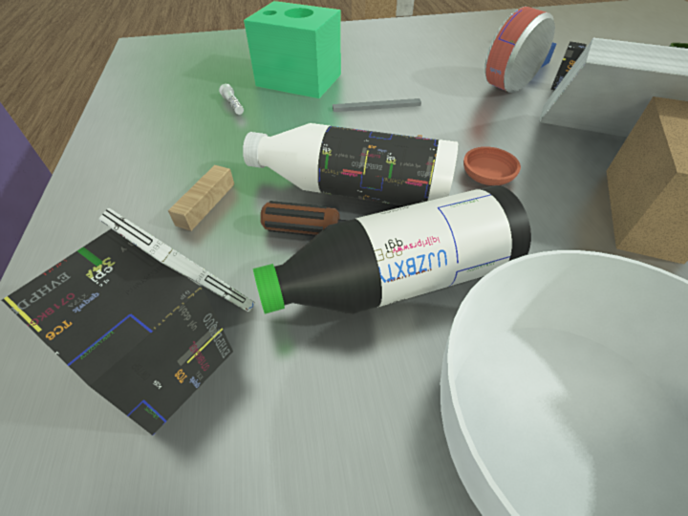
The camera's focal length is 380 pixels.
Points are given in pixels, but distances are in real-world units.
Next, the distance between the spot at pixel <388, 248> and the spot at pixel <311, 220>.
9.1 cm

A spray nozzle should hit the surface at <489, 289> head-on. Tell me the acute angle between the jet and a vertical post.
86 degrees

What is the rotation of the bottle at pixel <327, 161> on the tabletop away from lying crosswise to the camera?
14 degrees

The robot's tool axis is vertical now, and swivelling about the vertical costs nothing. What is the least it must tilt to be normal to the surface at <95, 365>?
0 degrees

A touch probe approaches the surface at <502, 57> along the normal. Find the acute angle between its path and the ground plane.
7 degrees

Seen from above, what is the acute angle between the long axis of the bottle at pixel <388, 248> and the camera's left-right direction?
19 degrees

